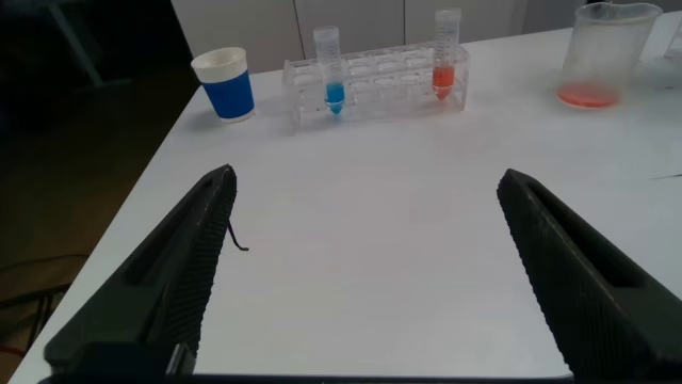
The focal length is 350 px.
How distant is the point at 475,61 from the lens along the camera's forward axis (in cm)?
57.5

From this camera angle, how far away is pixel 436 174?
0.37m

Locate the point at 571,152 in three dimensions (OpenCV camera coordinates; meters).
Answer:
(0.258, -0.042, 0.371)

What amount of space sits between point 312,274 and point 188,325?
8.84 inches

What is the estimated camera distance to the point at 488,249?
0.961ft

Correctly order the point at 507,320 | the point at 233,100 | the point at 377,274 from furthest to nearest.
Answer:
1. the point at 233,100
2. the point at 377,274
3. the point at 507,320

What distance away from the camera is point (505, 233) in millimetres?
302

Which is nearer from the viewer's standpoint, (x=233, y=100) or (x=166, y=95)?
(x=233, y=100)

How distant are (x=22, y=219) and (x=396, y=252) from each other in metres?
2.19

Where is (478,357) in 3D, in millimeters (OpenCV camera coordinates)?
(97, 112, 230)

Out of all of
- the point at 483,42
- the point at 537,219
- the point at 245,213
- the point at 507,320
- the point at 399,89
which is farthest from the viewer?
the point at 483,42

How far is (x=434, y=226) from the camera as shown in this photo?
31.9 centimetres

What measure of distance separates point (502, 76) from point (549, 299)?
52.2 cm

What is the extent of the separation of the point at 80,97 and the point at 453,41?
3.41 metres

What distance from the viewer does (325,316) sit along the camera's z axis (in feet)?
0.88

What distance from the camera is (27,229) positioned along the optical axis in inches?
66.02

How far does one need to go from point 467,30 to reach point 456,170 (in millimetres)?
978

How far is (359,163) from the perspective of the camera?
406 millimetres

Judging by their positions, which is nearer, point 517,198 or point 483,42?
point 517,198

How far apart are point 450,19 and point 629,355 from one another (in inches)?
16.59

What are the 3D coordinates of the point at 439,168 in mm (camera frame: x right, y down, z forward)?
(116, -25, 381)

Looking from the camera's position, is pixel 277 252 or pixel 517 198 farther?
pixel 277 252

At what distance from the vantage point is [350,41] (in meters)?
1.30
